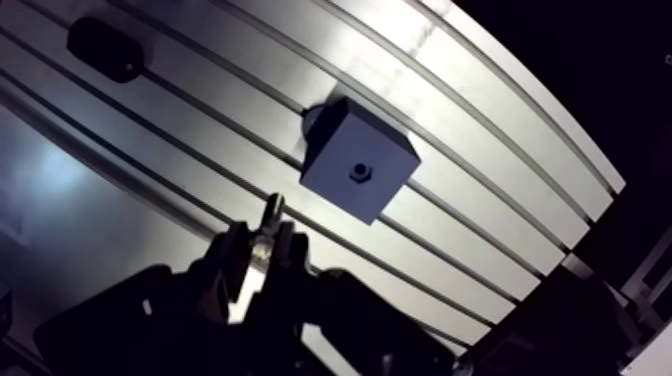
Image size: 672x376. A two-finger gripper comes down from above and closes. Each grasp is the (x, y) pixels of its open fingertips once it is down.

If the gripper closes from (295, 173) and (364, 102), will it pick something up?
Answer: Yes

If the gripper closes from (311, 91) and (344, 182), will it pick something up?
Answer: No

